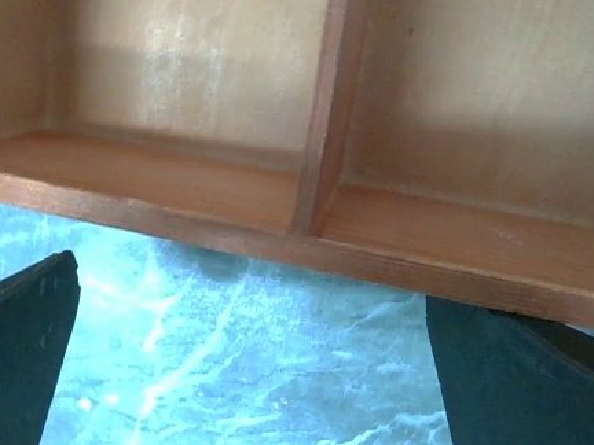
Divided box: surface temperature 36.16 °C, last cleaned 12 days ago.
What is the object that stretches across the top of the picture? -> It is a brown wooden tray or box split into compartments by a divider.
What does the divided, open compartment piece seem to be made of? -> Wood
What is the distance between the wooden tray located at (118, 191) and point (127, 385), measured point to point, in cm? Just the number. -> 9.0
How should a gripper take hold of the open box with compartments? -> Grip its rim or divider firmly and keep it level.
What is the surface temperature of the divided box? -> The surface temperature of the divided box is 36.16 °C.
